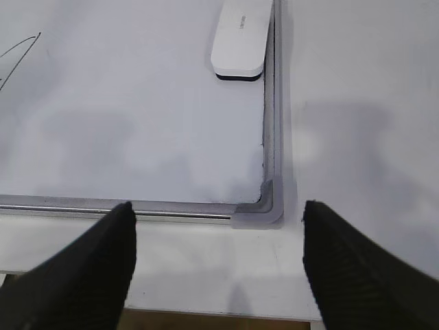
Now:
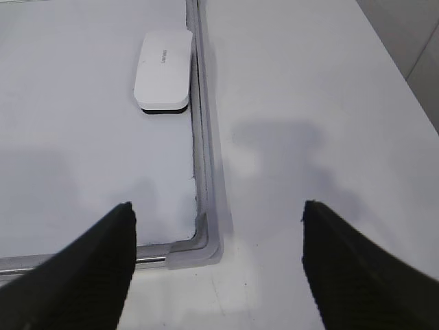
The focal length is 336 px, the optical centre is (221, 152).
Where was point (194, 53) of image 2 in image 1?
[272, 20]
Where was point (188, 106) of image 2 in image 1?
[261, 74]
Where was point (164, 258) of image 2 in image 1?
[230, 217]
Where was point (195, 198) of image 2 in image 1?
[262, 165]
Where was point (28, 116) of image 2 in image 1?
[114, 75]
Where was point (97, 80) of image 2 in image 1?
[176, 44]
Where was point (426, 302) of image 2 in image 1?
on the gripper
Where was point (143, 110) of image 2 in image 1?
[217, 75]
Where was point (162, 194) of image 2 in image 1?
[231, 158]
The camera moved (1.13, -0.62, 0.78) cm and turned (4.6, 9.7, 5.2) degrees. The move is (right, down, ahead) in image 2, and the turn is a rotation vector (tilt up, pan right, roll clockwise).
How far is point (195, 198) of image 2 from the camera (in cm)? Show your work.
In image 1: (262, 165)
Lens distortion: small
With the camera's turn undone = (262, 165) rotated by (-4.6, -9.7, -5.2) degrees = (207, 191)
Parallax in x = 207 - 195 = 12 px
Pixels from centre = 207 - 221 = -14 px
Depth = (focal length × move right - pixels from centre × move ahead) / parallax = (336 × 1.13 - (-14) × 0.78) / 12 = (379.68 - (-10.92)) / 12 = 390.6 / 12 = 32.6 cm
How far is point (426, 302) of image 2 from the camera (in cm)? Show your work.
In image 1: it moves with the camera, so can't triangulate
Depth by eye ≈ 6.3 cm
